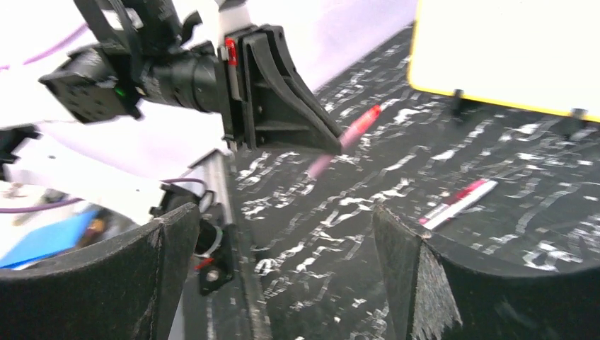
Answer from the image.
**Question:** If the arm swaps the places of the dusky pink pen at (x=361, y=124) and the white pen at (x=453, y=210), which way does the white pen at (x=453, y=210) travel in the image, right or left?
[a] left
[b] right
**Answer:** a

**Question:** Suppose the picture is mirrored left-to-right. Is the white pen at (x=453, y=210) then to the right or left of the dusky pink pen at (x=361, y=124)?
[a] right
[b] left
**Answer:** b

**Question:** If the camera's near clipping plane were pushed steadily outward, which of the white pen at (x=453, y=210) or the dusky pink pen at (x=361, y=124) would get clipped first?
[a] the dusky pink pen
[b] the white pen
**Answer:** a

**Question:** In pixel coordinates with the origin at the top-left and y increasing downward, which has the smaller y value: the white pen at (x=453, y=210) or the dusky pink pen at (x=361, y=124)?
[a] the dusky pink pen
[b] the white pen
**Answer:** a

